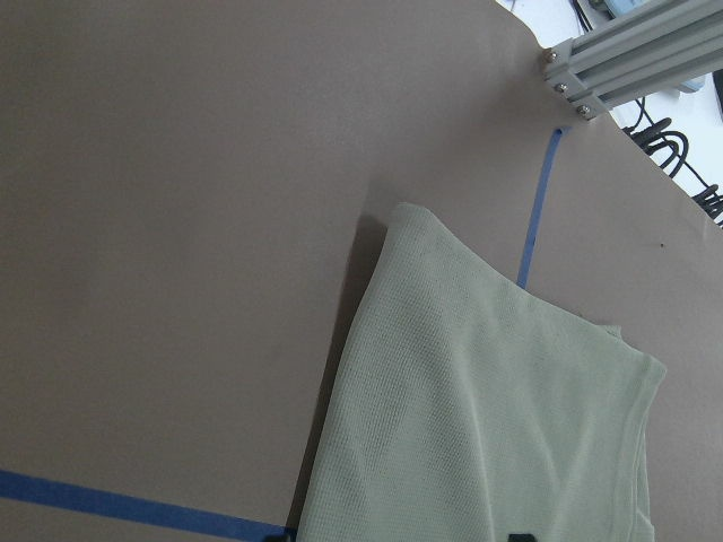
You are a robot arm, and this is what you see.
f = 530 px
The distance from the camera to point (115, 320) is 9.4in.
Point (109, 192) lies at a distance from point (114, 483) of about 5.2in.
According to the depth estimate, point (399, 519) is 12.3in from the camera.
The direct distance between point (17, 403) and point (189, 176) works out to 5.0in.
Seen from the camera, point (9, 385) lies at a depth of 8.4in.
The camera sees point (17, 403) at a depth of 8.5in.
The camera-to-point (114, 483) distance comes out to 9.1in.
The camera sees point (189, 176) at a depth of 10.4in.
